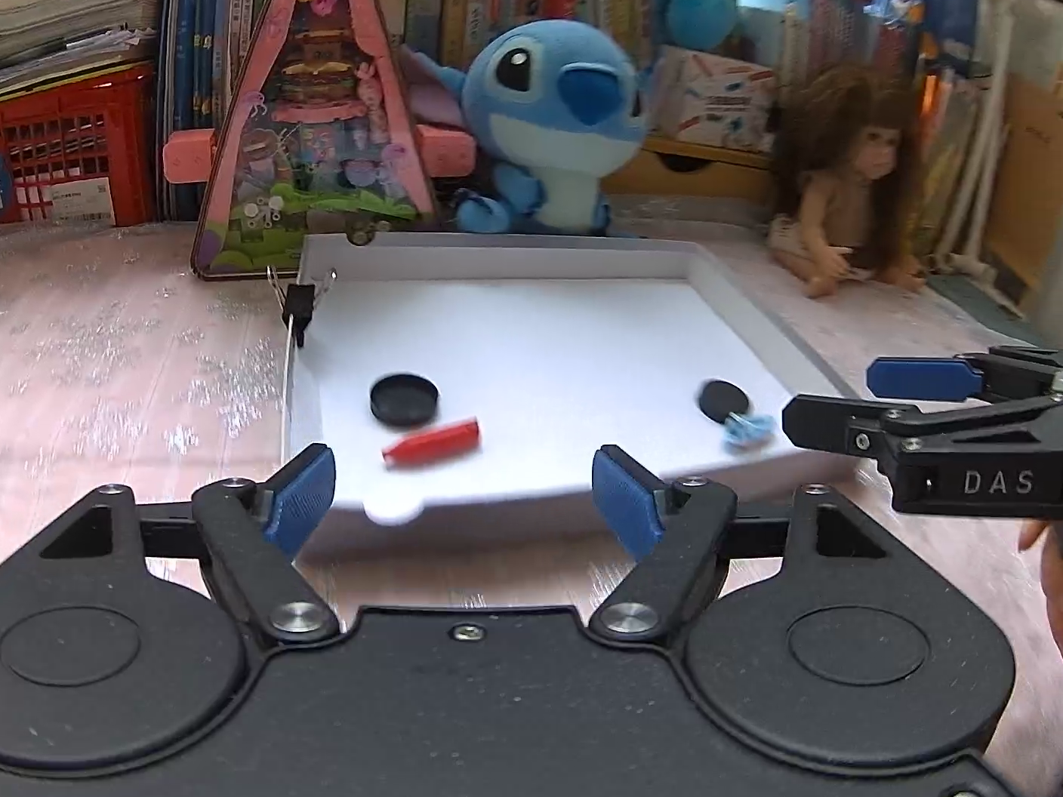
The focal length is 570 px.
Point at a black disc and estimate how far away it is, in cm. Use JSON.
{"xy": [402, 399], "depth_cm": 27.1}
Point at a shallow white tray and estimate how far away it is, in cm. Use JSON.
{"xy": [574, 344], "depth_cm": 34.2}
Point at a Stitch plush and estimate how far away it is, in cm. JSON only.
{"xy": [548, 99], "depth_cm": 36.5}
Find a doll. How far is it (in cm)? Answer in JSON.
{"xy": [846, 140], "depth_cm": 44.2}
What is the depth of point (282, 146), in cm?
35.1
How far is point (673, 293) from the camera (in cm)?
41.2
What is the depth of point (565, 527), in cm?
20.7
